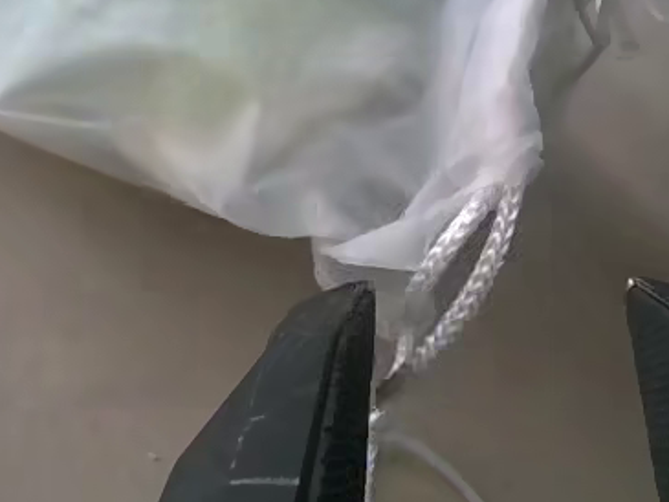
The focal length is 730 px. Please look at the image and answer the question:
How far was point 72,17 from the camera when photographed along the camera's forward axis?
0.135 meters

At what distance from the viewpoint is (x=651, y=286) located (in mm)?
92

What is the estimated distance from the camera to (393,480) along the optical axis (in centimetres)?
16.1

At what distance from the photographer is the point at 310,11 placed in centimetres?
14.6

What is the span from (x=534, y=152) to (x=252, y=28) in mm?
66

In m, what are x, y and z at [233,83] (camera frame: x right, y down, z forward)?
(-0.018, -0.031, 0.138)

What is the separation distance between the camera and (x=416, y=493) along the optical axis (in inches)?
6.29

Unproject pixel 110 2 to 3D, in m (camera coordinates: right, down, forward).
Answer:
(-0.039, -0.044, 0.135)

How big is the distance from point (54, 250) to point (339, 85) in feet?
0.225

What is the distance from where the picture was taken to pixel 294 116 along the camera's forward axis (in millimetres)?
139

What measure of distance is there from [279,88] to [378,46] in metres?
0.024

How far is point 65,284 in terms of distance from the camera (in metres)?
0.155

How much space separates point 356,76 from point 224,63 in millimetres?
25

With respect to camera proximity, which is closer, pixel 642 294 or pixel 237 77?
pixel 642 294

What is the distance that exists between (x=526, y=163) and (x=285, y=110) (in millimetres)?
54

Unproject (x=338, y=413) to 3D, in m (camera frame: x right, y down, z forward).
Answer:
(0.000, 0.015, 0.070)

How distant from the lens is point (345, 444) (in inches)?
2.81

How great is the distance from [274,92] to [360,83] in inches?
0.71

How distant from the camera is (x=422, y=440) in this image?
168 millimetres

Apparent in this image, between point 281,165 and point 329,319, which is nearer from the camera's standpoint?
point 329,319

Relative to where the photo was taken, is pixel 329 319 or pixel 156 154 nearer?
pixel 329 319
